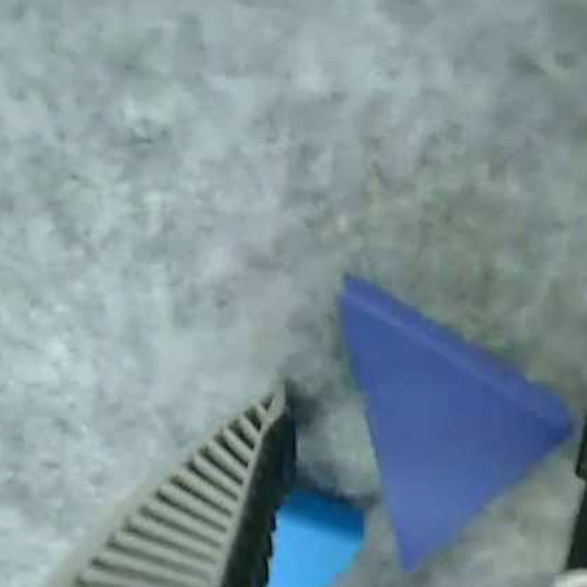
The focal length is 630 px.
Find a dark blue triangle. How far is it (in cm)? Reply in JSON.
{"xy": [449, 447], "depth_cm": 10.5}
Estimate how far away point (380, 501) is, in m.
0.119
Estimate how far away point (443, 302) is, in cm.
9.9
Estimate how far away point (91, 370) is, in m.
0.104
